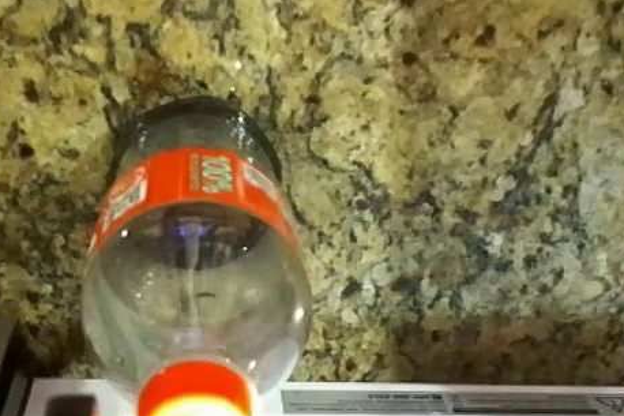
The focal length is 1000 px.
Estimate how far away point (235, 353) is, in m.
0.278
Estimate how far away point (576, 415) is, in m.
0.437
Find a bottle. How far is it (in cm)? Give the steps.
Pixel: (198, 284)
Endpoints: (84, 307), (300, 252)
Apparent span = sqrt((300 - 84)**2 + (307 - 252)**2) = 223 px
True span ~ 6.8 cm
Distance = focal length * true span / apparent span = 1000 * 6.8 / 223 = 30.5 cm
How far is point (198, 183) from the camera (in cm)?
31.1
